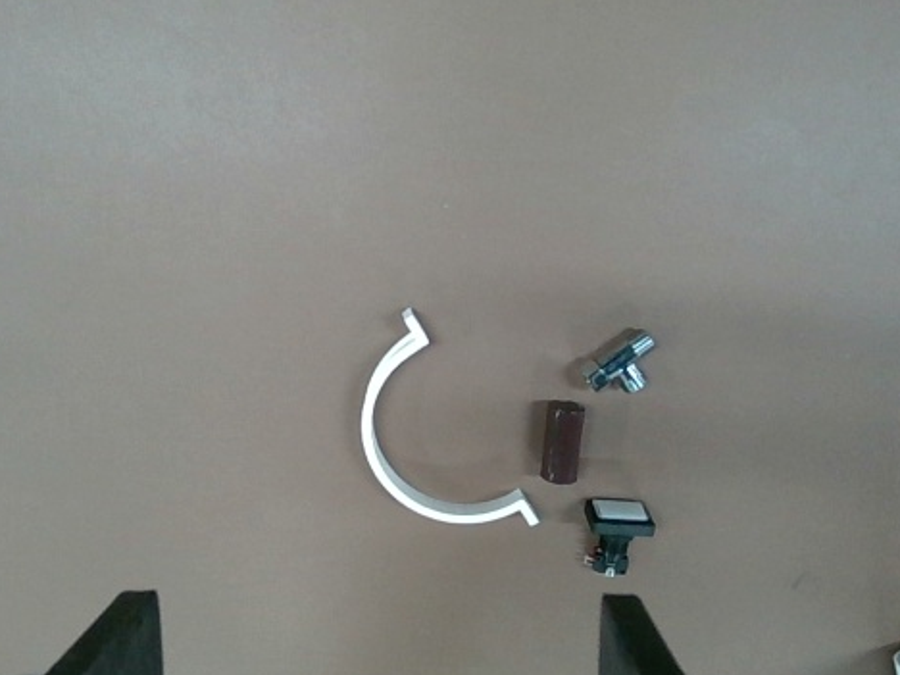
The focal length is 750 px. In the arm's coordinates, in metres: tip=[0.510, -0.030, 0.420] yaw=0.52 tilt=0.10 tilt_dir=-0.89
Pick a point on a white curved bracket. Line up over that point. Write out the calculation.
White curved bracket: pixel (414, 341)
Spot straight below the gripper: (404, 334)
Error right in the image ~ 0.007 m
Error up in the image ~ -0.005 m
Image right, in the arm's axes = (cos(yaw), sin(yaw)) = (cos(0.52), sin(0.52)) = (0.868, 0.497)
Image up, in the arm's axes = (-sin(yaw), cos(yaw)) = (-0.497, 0.868)
Move = error right * image right + error up * image up = 0.007 * (0.868, 0.497) + (-0.005) * (-0.497, 0.868) = (0.009, -0.001) m
Target = tip + move = (0.510, -0.030) + (0.009, -0.001) = (0.519, -0.031) m
Length of the move = sqrt(0.009**2 + (-0.001)**2) = 0.009 m
Lined up before the move (within 0.02 m)? 0.009 < 0.02, so yes
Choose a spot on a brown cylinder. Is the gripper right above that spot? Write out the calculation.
Brown cylinder: pixel (564, 414)
Spot straight below the gripper: (404, 334)
Error right in the image ~ 0.122 m
Error up in the image ~ -0.065 m
Image right, in the arm's axes = (cos(yaw), sin(yaw)) = (cos(0.52), sin(0.52)) = (0.868, 0.497)
Image up, in the arm's axes = (-sin(yaw), cos(yaw)) = (-0.497, 0.868)
Move = error right * image right + error up * image up = 0.122 * (0.868, 0.497) + (-0.065) * (-0.497, 0.868) = (0.138, 0.004) m
Target = tip + move = (0.510, -0.030) + (0.138, 0.004) = (0.648, -0.026) m
Length of the move = sqrt(0.138**2 + 0.004**2) = 0.138 m
Lined up (within 0.02 m)? 0.138 >= 0.02, so no
